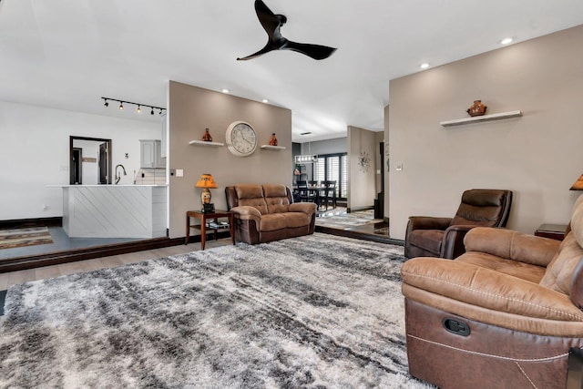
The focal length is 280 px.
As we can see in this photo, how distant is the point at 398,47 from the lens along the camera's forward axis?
3.67 m

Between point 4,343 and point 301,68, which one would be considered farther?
point 301,68

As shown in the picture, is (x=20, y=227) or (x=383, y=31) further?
(x=20, y=227)

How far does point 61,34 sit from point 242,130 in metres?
2.94

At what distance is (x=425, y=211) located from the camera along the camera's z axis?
441 cm

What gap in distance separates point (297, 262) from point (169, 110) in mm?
3236

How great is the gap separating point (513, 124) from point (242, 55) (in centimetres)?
363

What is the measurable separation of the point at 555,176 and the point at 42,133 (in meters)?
9.02

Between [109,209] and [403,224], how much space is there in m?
4.90

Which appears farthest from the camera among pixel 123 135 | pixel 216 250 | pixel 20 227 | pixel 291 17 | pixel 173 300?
pixel 123 135

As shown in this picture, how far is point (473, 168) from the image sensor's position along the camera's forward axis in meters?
3.94

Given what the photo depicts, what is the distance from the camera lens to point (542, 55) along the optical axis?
11.1 ft

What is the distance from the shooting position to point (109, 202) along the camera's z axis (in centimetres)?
482

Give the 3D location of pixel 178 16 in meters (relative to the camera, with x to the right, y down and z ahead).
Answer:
(-1.18, -1.86, 2.98)

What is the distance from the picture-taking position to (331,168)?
11227 millimetres

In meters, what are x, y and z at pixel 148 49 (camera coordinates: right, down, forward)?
(-1.81, -1.84, 3.62)

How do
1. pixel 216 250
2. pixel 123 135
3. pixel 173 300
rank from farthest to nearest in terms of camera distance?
pixel 123 135, pixel 216 250, pixel 173 300

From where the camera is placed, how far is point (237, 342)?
71.7 inches

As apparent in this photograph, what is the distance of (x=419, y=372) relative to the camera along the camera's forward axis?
141 cm

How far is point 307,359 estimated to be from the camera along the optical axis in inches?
65.1

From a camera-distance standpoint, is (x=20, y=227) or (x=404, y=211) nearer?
(x=404, y=211)

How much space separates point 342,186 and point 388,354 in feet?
31.3

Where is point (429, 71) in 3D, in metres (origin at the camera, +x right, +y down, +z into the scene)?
(2.09, -1.86, 4.31)
